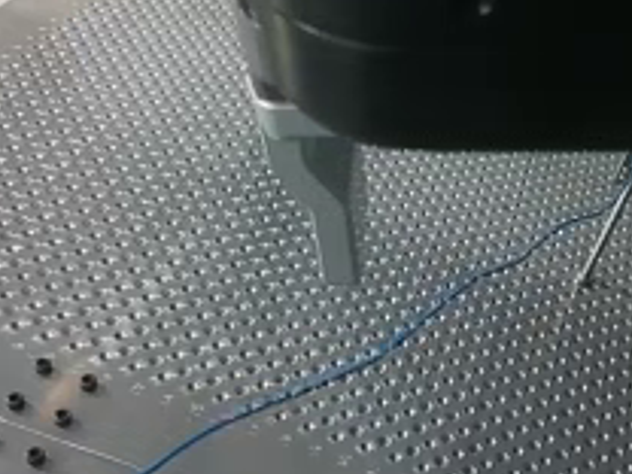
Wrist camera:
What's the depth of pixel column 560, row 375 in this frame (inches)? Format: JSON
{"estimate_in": 26.9}
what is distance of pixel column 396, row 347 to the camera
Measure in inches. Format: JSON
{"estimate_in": 26.6}
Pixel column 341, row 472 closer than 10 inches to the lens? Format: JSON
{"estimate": false}
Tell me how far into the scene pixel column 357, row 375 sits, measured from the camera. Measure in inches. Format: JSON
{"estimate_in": 25.6}
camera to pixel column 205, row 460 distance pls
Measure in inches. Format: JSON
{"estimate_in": 22.9}
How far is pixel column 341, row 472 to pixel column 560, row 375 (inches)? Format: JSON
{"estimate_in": 7.8}
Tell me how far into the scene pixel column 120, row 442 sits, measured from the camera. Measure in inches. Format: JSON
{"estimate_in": 22.9}
